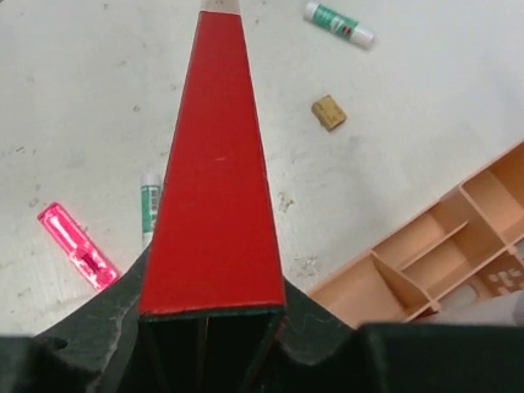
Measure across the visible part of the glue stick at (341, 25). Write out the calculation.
Actual size ≈ 8.2 cm
Edge pixels: (305, 8), (373, 41)
Apparent size = √((373 - 305)² + (41 - 8)²) = 76 px
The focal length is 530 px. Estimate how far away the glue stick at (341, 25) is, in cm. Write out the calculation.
Depth = focal length × actual size / apparent size = 530 × 8.2 / 76 = 57.2 cm
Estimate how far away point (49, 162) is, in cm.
56.2
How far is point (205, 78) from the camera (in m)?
0.148
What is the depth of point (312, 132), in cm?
56.2
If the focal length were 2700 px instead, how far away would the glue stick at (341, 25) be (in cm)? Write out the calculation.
Depth = focal length × actual size / apparent size = 2700 × 8.2 / 76 = 291.3 cm
